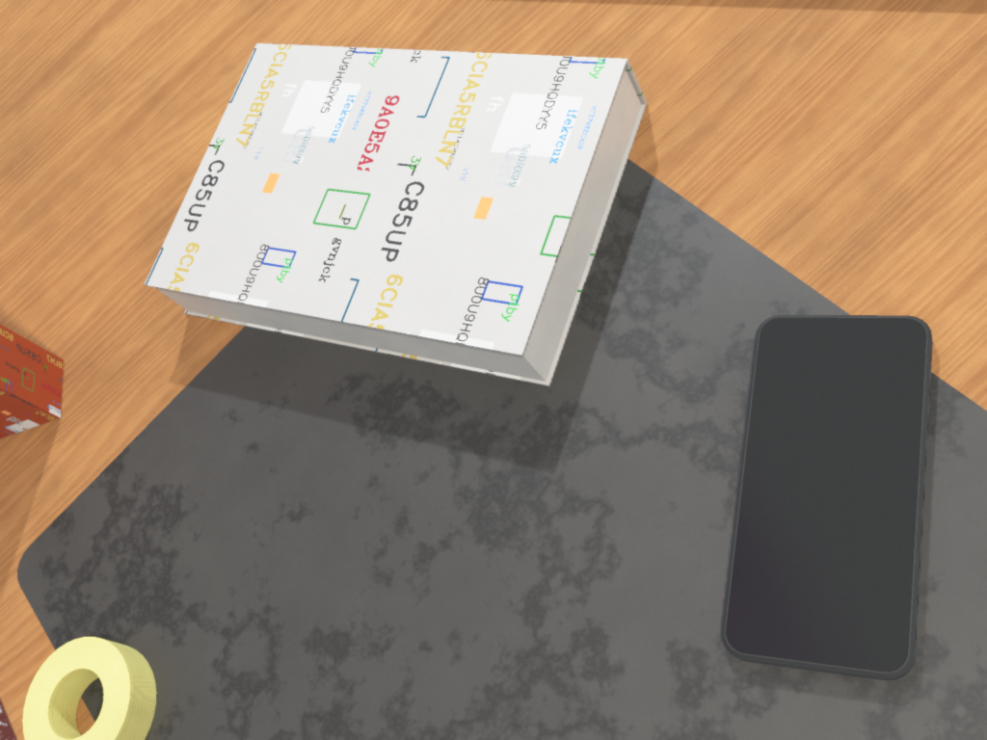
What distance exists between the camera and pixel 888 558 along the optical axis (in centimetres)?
41.5

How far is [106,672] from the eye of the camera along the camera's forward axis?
1.697ft

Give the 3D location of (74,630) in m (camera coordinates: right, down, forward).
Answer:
(-0.210, 0.130, 0.558)

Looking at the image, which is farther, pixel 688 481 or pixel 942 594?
pixel 688 481

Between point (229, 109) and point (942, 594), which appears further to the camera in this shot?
point (229, 109)

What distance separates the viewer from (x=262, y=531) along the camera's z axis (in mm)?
538

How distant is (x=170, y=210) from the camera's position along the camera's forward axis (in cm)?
65.4

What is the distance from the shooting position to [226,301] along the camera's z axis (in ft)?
1.857

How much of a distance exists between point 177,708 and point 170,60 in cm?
40.7

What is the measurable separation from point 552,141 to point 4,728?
1.512 meters

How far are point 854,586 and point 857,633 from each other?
0.017m

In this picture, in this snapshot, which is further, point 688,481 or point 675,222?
point 675,222

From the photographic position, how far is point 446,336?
49.8 centimetres

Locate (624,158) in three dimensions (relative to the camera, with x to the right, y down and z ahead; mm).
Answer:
(63, -103, 542)

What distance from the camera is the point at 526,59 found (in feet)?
1.789

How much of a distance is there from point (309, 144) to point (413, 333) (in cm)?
13.8

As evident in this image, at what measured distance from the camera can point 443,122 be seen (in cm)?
55.0
